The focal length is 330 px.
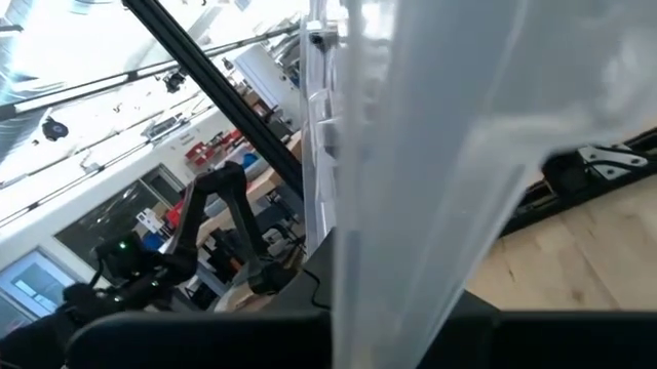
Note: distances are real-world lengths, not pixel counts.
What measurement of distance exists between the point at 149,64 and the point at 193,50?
3426 mm

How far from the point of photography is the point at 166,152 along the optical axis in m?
4.134

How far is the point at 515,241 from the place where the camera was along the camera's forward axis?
1.725ft

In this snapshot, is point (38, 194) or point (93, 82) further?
point (38, 194)

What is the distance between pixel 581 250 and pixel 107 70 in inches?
140.25

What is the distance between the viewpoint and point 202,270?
2939 mm

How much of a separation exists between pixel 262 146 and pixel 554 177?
1.538ft

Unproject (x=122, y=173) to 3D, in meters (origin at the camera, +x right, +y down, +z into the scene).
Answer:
(-2.373, -0.112, 3.837)

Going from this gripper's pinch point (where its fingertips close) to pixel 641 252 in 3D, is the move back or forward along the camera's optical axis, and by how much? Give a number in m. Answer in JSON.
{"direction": "forward", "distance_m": 0.276}

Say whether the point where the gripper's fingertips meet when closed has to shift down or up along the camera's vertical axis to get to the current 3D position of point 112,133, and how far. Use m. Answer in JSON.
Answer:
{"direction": "up", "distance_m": 0.584}

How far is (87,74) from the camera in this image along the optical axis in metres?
2.790

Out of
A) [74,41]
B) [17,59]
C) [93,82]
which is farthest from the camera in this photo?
[93,82]

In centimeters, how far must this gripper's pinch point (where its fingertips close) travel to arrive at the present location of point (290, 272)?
70.1

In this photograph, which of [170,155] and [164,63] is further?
[170,155]

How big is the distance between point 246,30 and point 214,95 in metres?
4.368

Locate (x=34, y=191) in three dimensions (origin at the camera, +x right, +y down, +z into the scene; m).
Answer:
(-2.952, 0.078, 3.328)

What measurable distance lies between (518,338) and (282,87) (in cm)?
497.6

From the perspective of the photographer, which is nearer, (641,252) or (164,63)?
(641,252)

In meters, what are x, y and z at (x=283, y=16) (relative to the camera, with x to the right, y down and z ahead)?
(-0.591, -2.235, 4.459)

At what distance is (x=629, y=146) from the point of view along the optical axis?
19.16 inches

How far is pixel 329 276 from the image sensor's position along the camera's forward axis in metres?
0.068

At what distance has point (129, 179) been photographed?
3900 millimetres

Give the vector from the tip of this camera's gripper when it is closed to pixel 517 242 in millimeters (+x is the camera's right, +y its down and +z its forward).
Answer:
(288, 74, 413)

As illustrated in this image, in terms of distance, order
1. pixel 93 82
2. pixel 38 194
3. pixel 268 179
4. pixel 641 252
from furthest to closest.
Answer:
pixel 38 194 > pixel 93 82 > pixel 268 179 > pixel 641 252

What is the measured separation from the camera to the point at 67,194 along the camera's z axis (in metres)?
3.514

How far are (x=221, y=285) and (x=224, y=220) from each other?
5.756ft

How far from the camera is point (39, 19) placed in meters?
2.085
